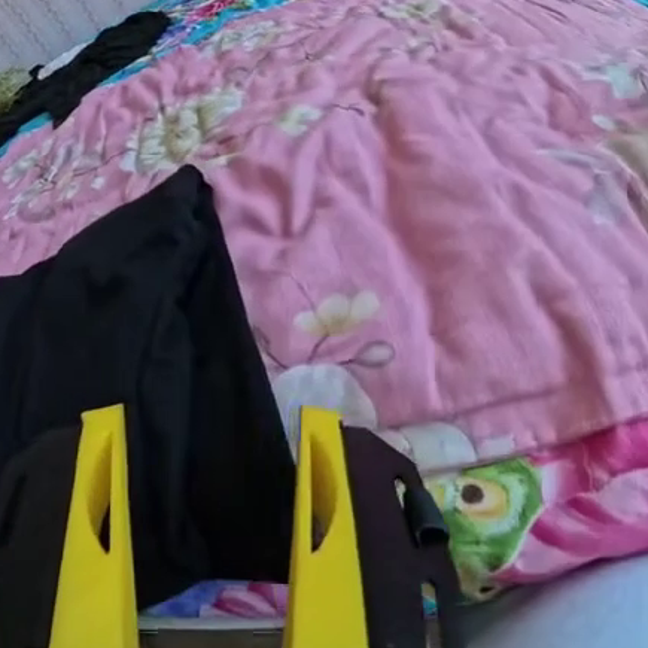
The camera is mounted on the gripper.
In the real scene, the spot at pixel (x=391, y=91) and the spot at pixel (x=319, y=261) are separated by 29.3 cm, point to point.
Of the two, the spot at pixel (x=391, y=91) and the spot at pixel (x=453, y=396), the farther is the spot at pixel (x=391, y=91).
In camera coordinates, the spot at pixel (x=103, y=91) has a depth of 90.8 cm.
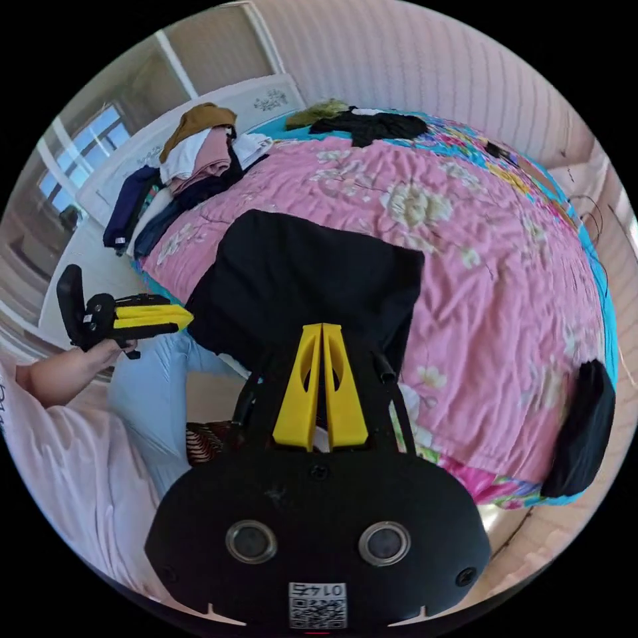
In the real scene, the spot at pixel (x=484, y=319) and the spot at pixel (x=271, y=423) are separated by 45.1 cm, point to point.
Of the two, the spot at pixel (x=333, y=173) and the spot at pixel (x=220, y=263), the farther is the spot at pixel (x=333, y=173).
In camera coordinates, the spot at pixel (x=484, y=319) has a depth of 30.6 cm.
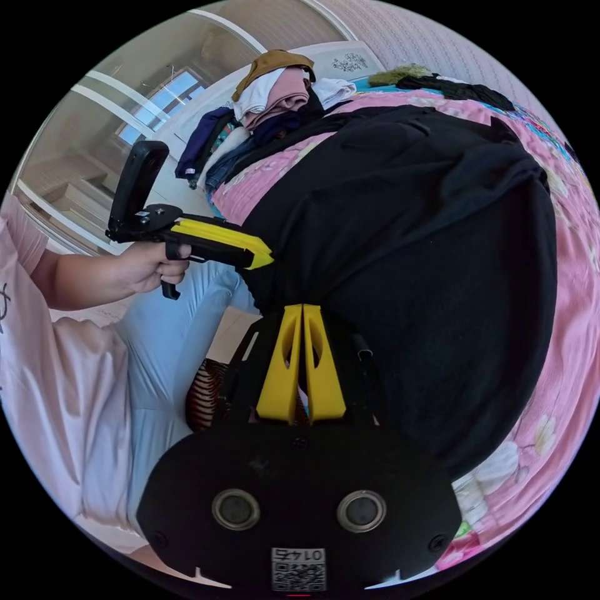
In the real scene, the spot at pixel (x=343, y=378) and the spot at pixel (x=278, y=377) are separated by 2.8 cm, point to point.
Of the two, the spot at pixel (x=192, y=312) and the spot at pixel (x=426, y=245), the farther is the spot at pixel (x=192, y=312).
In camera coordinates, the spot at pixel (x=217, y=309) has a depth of 47.7 cm.
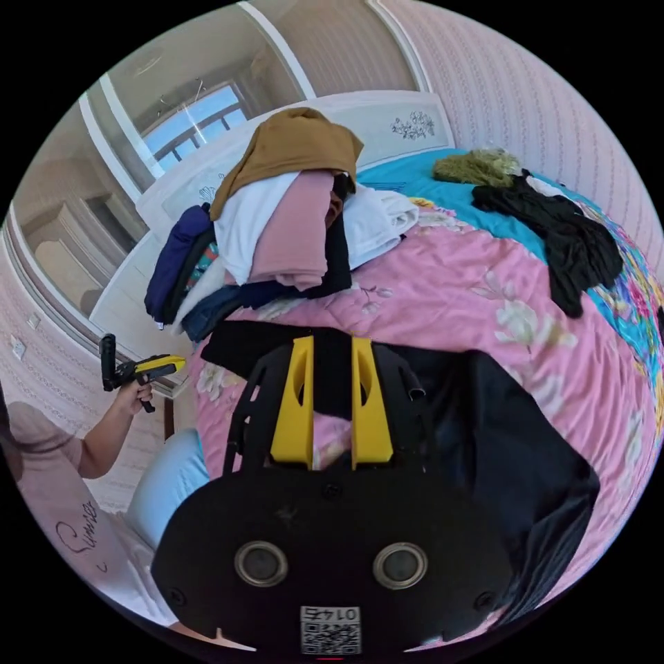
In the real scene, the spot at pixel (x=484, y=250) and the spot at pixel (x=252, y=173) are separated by 66.0 cm, point to point.
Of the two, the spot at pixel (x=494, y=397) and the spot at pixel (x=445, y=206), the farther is the spot at pixel (x=445, y=206).
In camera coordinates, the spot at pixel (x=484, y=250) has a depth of 43.2 cm.
